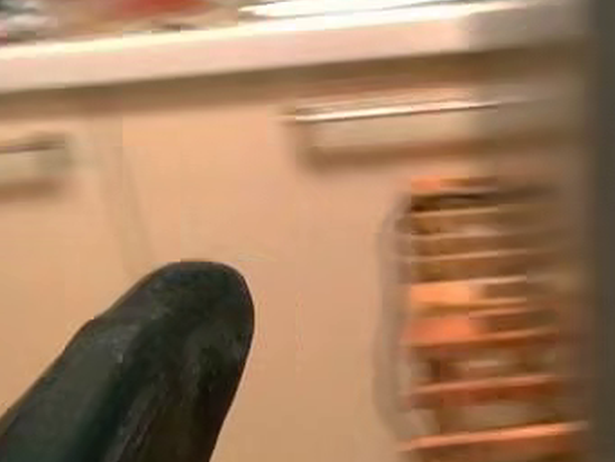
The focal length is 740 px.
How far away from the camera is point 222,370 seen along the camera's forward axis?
0.294ft

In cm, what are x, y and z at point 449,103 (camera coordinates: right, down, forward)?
(14.2, -12.7, 72.1)

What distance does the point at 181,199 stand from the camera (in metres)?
0.785

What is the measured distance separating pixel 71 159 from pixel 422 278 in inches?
15.14

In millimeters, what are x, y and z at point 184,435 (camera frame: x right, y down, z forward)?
(-12, 21, 78)

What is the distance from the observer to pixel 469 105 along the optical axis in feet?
2.355

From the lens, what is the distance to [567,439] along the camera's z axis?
36.5 cm

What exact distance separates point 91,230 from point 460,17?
441mm

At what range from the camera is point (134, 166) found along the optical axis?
2.554 ft

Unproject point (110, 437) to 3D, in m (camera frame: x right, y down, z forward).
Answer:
(-0.016, 0.017, 0.065)

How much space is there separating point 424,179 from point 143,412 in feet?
2.307

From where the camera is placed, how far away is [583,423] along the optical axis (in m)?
0.342

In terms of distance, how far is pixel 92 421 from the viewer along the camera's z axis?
0.215ft

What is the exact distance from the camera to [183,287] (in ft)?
0.291

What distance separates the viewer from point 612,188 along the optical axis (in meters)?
0.285

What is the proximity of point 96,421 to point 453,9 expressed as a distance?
2.286 ft

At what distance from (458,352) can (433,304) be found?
2.99 inches
